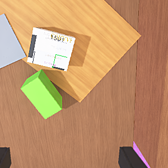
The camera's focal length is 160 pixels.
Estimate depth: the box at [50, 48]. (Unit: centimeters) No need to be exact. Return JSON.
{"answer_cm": 32}
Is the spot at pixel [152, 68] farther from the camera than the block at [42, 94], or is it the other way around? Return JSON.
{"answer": "spot at pixel [152, 68]"}
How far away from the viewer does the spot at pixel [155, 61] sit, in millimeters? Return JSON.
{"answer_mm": 928}
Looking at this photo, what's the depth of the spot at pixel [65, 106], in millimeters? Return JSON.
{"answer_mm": 427}
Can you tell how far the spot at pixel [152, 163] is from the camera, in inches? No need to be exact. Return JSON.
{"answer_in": 43}
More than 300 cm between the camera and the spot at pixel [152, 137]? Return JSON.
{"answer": false}
